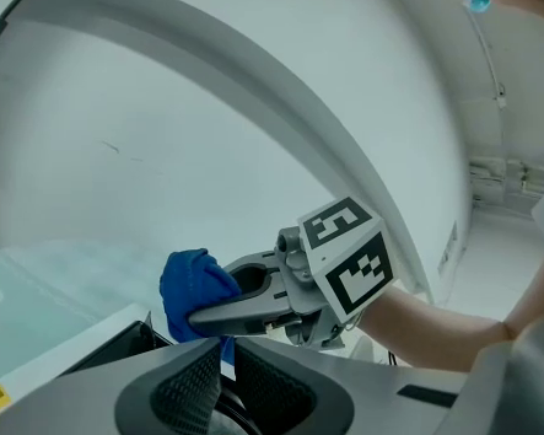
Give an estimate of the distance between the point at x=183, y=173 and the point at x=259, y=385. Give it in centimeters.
64.2 cm or so.

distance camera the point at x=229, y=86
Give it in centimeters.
The camera is 60.7 cm from the point at x=229, y=86.

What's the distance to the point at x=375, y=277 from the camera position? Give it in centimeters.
Maybe 13.7 cm.

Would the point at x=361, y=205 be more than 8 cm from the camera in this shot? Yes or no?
yes

